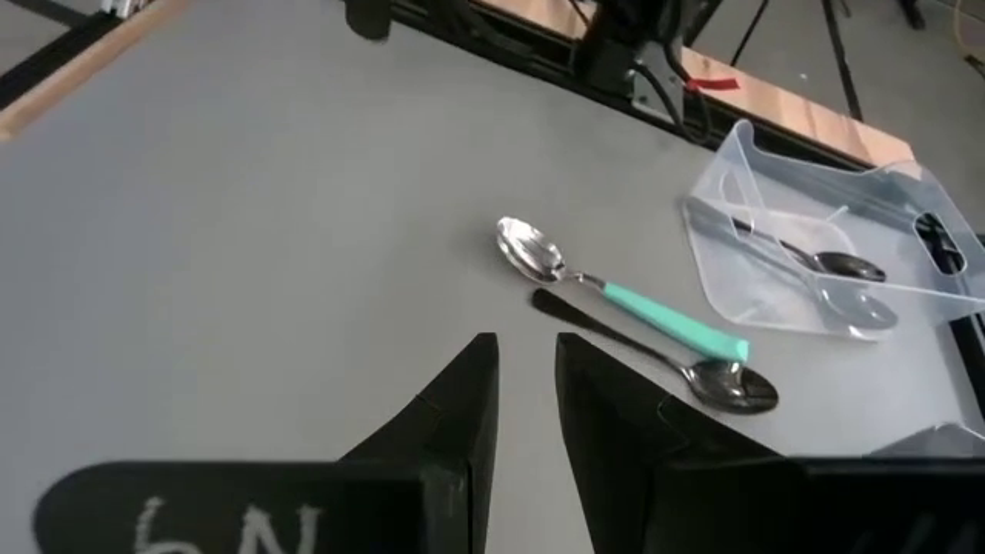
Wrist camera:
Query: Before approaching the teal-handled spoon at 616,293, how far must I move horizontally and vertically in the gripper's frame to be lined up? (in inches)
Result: Move 3.0 in right and 3.1 in down.
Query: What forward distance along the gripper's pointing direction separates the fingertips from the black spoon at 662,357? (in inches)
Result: About 7.8 in, forward only.
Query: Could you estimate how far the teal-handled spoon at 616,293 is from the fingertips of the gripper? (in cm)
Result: My estimate: 24.5 cm.
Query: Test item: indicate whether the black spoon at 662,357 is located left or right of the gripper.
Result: That's right.
